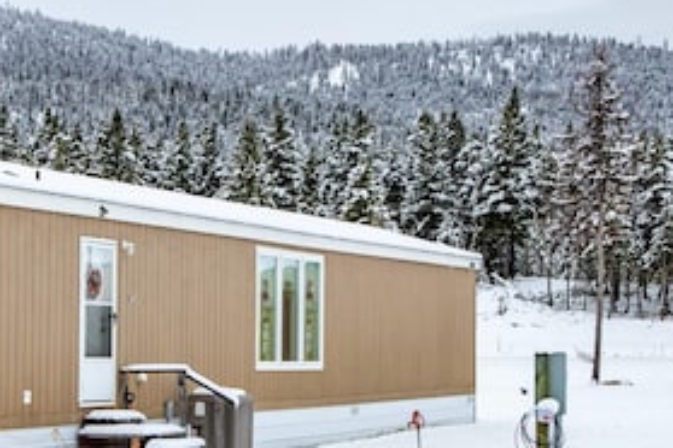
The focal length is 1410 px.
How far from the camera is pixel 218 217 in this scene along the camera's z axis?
709 inches

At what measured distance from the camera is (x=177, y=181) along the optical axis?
67624mm

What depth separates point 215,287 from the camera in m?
18.0

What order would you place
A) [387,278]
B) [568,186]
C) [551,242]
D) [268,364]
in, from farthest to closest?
[551,242] → [568,186] → [387,278] → [268,364]

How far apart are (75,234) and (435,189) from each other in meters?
57.7

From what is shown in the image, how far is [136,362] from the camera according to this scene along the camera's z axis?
16259 millimetres

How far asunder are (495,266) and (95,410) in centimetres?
6259

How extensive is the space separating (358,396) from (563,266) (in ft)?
181

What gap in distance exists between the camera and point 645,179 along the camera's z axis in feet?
230

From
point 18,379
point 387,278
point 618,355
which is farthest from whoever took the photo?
point 618,355

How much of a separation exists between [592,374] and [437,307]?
2083 centimetres

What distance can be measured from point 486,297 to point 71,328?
54378mm

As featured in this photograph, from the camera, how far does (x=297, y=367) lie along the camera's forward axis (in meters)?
19.8

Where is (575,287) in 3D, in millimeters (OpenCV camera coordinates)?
(12456, 3403, 76340)

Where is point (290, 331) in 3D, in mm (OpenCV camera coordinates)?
(-637, 1501, 19840)

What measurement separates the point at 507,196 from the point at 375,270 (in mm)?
50175

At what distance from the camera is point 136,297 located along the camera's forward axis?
16.3 metres

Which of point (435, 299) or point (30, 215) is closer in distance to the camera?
point (30, 215)

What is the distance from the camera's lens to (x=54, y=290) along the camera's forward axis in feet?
48.9

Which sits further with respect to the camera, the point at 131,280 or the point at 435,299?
the point at 435,299

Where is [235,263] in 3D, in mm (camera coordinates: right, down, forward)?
(-1324, 518, 18554)

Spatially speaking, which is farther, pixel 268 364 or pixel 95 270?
pixel 268 364

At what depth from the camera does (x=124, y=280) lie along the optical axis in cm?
1613
